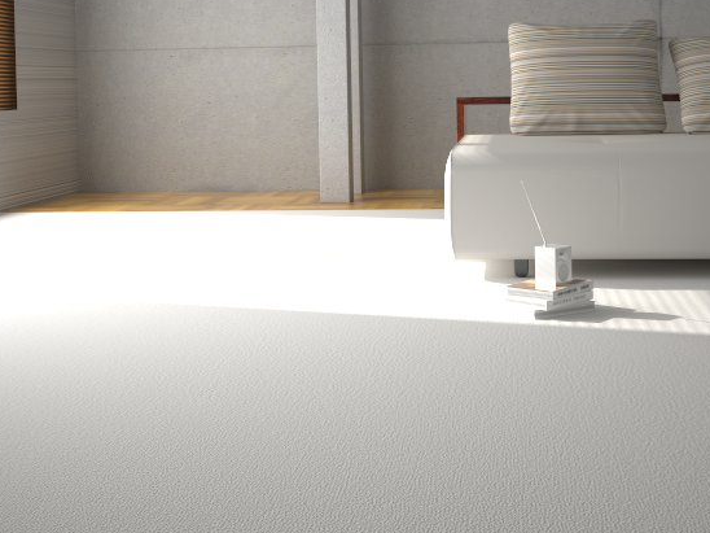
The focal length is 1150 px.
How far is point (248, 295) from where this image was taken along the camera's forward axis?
446cm

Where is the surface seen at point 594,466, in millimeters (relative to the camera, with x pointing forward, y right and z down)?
(2434, 498, 411)

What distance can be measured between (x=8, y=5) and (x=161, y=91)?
1285mm

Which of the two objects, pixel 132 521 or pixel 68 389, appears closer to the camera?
pixel 132 521

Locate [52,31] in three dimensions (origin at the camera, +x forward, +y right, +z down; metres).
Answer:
(8.35, -2.22, -1.72)

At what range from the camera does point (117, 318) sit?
4090mm

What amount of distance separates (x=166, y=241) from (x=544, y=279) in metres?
2.63

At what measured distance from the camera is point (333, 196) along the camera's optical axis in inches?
305

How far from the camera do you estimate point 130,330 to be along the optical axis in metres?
3.89

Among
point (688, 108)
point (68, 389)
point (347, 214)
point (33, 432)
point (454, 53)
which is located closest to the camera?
point (33, 432)

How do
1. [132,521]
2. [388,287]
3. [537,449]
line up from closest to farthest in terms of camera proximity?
1. [132,521]
2. [537,449]
3. [388,287]

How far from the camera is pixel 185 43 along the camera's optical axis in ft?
28.5

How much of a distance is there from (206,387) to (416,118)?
18.5ft

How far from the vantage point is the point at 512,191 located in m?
4.55

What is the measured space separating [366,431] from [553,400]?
517 mm

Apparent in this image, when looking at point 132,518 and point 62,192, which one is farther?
point 62,192

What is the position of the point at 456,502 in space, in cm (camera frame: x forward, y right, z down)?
(226, 20, 45)

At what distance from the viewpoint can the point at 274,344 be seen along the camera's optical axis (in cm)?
362

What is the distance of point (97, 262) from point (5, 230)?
155 centimetres

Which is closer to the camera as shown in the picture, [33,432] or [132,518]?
[132,518]

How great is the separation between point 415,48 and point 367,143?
799mm

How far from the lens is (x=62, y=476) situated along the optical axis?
8.14 feet

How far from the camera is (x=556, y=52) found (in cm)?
583
